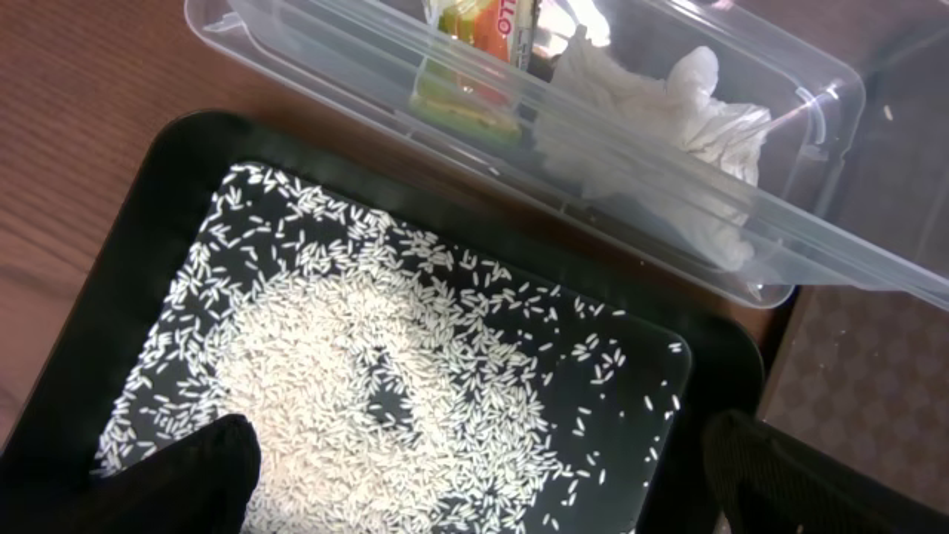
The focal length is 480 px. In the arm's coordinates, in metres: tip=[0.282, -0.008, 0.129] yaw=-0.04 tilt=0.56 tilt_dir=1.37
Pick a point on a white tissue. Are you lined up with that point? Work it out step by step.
White tissue: pixel (716, 131)
Where the gripper would land: (445, 364)
Error right in the picture ≈ 0.118 m
Error up in the picture ≈ 0.107 m
Picture right, in the arm's axes = (cos(yaw), sin(yaw)) = (cos(-0.04), sin(-0.04)) = (0.999, -0.040)
Picture up, in the arm's axes = (-sin(yaw), cos(yaw)) = (0.040, 0.999)
Move = error right × picture right + error up × picture up = 0.118 × (0.999, -0.040) + 0.107 × (0.040, 0.999) = (0.122, 0.102) m
Goal = tip + move = (0.282, -0.008) + (0.122, 0.102) = (0.404, 0.094) m
Length of the move = √(0.122² + 0.102²) = 0.159 m
Lined up (within 0.02 m)? 0.159 ≥ 0.02, so no
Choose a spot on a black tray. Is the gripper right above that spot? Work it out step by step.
Black tray: pixel (212, 140)
Where the gripper would land: (445, 364)
Error right in the picture ≈ -0.104 m
Error up in the picture ≈ 0.098 m
Picture right, in the arm's axes = (cos(yaw), sin(yaw)) = (cos(-0.04), sin(-0.04)) = (0.999, -0.040)
Picture up, in the arm's axes = (-sin(yaw), cos(yaw)) = (0.040, 0.999)
Move = error right × picture right + error up × picture up = -0.104 × (0.999, -0.040) + 0.098 × (0.040, 0.999) = (-0.100, 0.102) m
Goal = tip + move = (0.282, -0.008) + (-0.100, 0.102) = (0.182, 0.094) m
Length of the move = √((-0.100)² + 0.102²) = 0.143 m
Lined up (within 0.02 m)? 0.143 ≥ 0.02, so no
